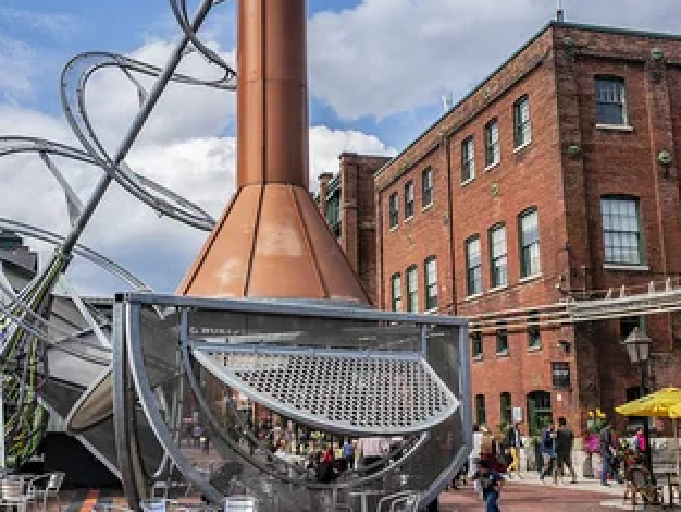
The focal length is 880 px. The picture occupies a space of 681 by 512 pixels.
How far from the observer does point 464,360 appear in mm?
14868

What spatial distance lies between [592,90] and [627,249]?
5221 millimetres

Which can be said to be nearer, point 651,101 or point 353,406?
point 353,406

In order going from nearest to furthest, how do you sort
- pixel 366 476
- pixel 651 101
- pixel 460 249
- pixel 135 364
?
pixel 135 364, pixel 366 476, pixel 651 101, pixel 460 249

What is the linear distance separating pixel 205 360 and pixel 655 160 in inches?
828

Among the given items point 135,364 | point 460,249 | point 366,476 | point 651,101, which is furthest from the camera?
point 460,249

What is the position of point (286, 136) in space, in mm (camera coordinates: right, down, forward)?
(-1012, -2212, 16089)

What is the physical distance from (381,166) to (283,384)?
37.0 metres

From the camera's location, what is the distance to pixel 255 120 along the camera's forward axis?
52.9 feet

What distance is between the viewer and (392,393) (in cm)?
1365

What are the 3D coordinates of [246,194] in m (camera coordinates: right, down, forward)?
(-1.70, -1.10, 15.71)

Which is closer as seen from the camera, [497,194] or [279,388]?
[279,388]

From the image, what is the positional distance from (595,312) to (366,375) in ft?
45.6

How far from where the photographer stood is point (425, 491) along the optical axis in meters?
14.3

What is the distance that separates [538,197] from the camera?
29160 mm

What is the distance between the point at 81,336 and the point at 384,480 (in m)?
13.5

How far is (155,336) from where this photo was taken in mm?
12523

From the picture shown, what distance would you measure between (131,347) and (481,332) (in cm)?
2189

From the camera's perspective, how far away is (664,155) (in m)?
28.9

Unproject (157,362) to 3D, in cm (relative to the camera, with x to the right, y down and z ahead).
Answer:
(-266, 155, 1261)

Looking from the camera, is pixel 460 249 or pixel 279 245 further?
pixel 460 249

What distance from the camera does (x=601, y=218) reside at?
28.3 meters

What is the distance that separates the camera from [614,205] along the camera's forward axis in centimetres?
2862
